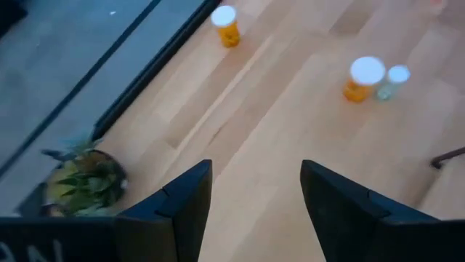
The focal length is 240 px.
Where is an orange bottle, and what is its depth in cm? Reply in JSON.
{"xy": [367, 68], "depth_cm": 33.7}
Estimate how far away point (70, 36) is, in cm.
193.8
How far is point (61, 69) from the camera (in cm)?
182.6
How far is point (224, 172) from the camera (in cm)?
39.9
